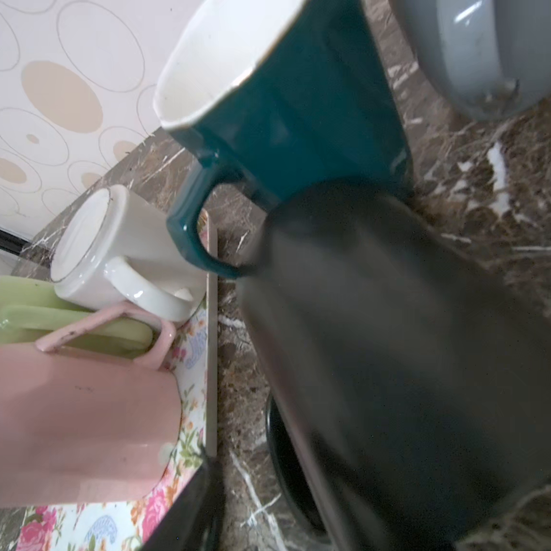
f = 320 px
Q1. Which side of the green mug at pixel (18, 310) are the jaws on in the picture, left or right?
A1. Right

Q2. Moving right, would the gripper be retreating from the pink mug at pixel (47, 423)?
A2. Yes

